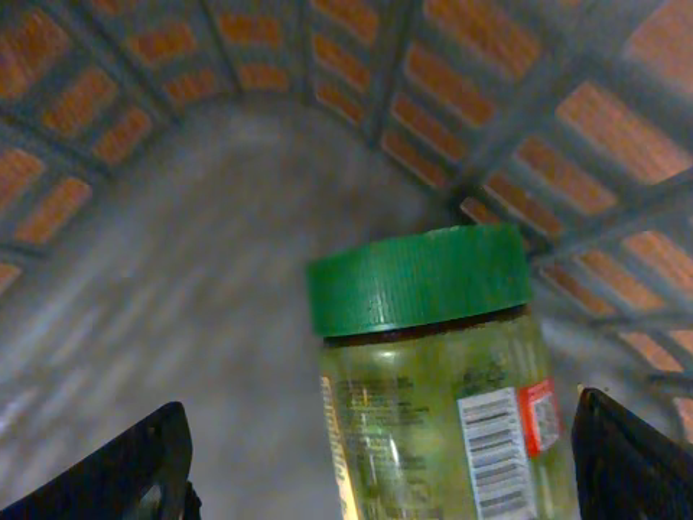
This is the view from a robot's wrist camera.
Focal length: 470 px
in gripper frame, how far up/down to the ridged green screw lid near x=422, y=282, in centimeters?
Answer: 2 centimeters up.
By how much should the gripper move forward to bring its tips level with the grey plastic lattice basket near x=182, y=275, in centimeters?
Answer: 9 centimeters.
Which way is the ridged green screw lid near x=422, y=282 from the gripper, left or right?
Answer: Right.
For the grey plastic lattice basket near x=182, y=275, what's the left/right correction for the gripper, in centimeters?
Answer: 7 centimeters left.
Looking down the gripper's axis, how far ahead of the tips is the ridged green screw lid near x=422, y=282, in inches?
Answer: 1 inch.
